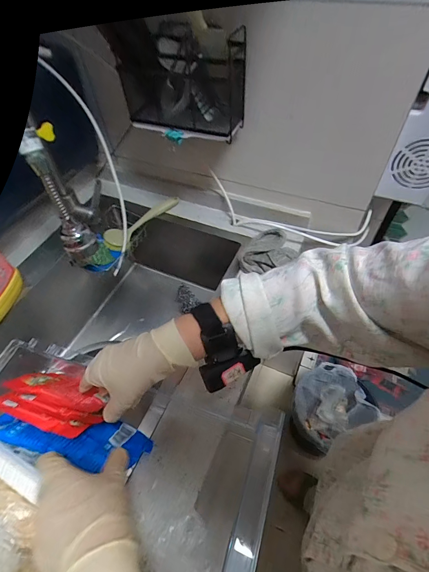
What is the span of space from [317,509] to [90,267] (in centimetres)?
61.3

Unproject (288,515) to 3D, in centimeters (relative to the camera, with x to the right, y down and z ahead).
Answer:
(26.5, 81.8, 108.4)

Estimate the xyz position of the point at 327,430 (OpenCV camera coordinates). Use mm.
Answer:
(427, 543, 1148)

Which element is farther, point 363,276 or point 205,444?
point 205,444

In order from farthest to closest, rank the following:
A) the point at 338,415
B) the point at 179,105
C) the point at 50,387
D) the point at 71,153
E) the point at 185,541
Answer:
the point at 338,415 → the point at 71,153 → the point at 179,105 → the point at 50,387 → the point at 185,541

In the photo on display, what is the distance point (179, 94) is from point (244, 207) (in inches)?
10.89

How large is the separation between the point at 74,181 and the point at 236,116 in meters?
0.494

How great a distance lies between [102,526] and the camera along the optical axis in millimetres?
242

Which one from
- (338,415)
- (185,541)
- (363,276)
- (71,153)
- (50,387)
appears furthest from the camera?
(338,415)

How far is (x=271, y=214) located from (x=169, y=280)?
368mm

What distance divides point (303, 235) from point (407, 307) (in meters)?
0.436

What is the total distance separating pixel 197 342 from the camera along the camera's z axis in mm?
317

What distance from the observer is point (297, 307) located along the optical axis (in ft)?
1.021

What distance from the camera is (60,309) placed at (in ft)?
2.719

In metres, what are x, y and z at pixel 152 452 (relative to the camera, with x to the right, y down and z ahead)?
(-0.088, 0.237, 0.433)

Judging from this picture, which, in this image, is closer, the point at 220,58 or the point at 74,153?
the point at 220,58

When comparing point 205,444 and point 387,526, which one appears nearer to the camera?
point 387,526

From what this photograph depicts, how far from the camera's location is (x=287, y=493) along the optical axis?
111.8 centimetres

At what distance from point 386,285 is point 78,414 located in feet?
1.296

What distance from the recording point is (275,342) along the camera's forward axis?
1.097ft

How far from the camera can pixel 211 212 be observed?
76.4 centimetres

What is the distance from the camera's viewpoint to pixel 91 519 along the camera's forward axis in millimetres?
246

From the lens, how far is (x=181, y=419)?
1.513 feet
